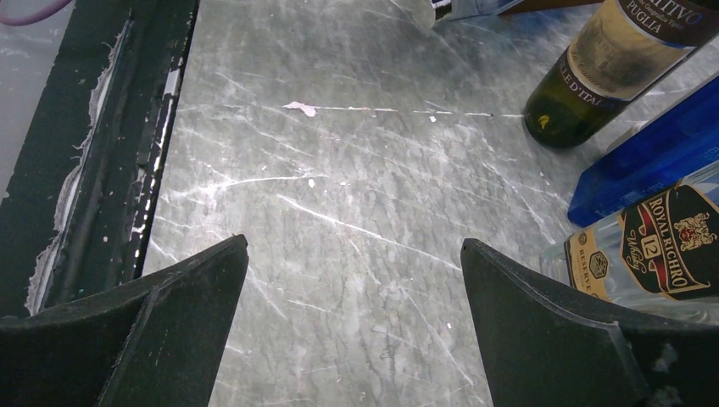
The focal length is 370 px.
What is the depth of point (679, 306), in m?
0.201
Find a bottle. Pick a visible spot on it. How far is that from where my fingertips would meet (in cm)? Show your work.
Where the fingertips would meet: pixel (351, 248), depth ≈ 14.9 cm
Bottle: pixel (640, 36), depth ≈ 24.9 cm
Ahead = object depth − fingertip depth = 24.9 − 14.9 = 10.0 cm
Right of the fingertips ≈ 19.4 cm
Down from the fingertips ≈ -13.2 cm
Distance = √(ahead² + right² + down²) = √(10.0² + 19.4² + (-13.2)²) = 25.5 cm
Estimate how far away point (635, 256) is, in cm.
22.2
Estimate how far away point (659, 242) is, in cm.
20.7
